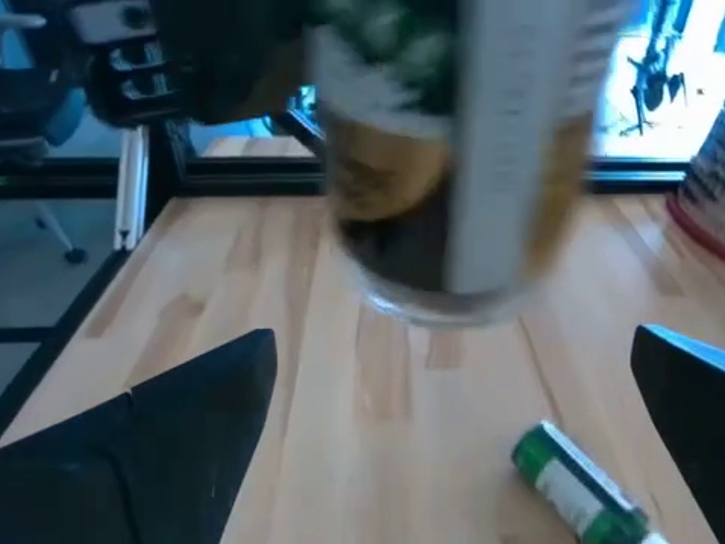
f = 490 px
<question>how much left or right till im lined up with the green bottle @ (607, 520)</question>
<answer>Right by 3.5 inches</answer>
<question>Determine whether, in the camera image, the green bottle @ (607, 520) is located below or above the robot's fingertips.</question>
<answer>Below</answer>
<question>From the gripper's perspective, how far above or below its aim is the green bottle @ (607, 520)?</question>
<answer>Down by 6.2 inches</answer>
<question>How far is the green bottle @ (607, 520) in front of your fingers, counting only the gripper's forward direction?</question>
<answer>3.9 inches</answer>
